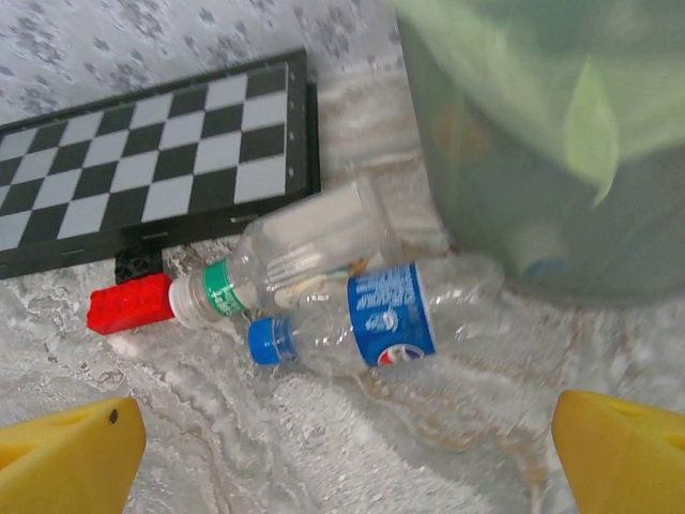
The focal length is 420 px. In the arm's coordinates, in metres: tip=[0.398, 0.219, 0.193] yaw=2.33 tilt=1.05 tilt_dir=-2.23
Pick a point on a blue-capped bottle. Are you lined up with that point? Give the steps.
Blue-capped bottle: pixel (405, 313)
Where the gripper would land, going straight down: (427, 485)
Gap right in the picture ≈ 0.004 m
Gap up in the picture ≈ 0.078 m
Picture right, in the arm's axes = (cos(yaw), sin(yaw)) = (cos(2.33), sin(2.33)) = (-0.688, 0.725)
Picture up, in the arm's axes = (-sin(yaw), cos(yaw)) = (-0.725, -0.688)
Move = gap right · picture right + gap up · picture up = 0.004 · (-0.688, 0.725) + 0.078 · (-0.725, -0.688) = (-0.059, -0.051) m
Target = tip + move = (0.398, 0.219) + (-0.059, -0.051) = (0.339, 0.168) m
Length of the move = √((-0.059)² + (-0.051)²) = 0.078 m
Lined up (within 0.02 m)? 0.078 ≥ 0.02, so no
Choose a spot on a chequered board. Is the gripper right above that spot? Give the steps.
Chequered board: pixel (200, 147)
Where the gripper would land, going straight down: (427, 485)
Gap right in the picture ≈ -0.157 m
Gap up in the picture ≈ 0.260 m
Picture right, in the arm's axes = (cos(yaw), sin(yaw)) = (cos(2.33), sin(2.33)) = (-0.688, 0.725)
Picture up, in the arm's axes = (-sin(yaw), cos(yaw)) = (-0.725, -0.688)
Move = gap right · picture right + gap up · picture up = -0.157 · (-0.688, 0.725) + 0.260 · (-0.725, -0.688) = (-0.080, -0.293) m
Target = tip + move = (0.398, 0.219) + (-0.080, -0.293) = (0.318, -0.074) m
Length of the move = √((-0.080)² + (-0.293)²) = 0.304 m
Lined up (within 0.02 m)? 0.304 ≥ 0.02, so no
